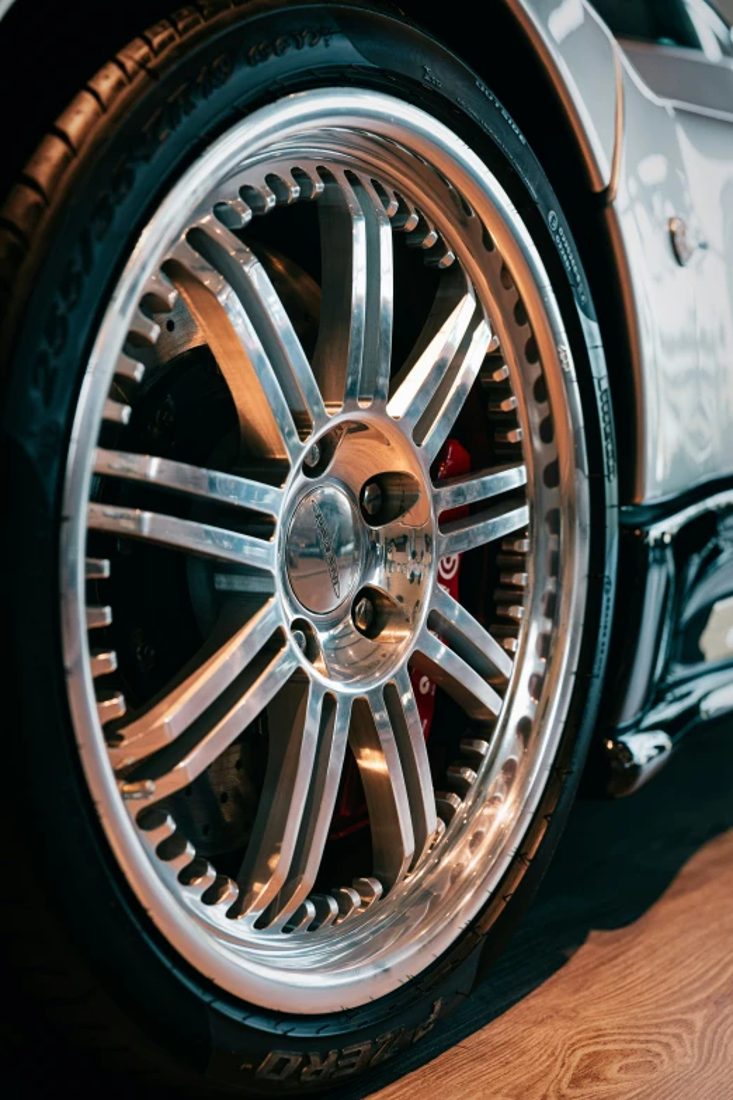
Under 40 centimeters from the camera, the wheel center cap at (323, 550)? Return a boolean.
False

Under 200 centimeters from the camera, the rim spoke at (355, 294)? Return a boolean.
True

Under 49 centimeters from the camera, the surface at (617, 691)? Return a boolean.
False

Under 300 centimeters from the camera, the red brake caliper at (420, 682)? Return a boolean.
True

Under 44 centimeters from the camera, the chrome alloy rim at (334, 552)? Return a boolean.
False

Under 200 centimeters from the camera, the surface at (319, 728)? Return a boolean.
True

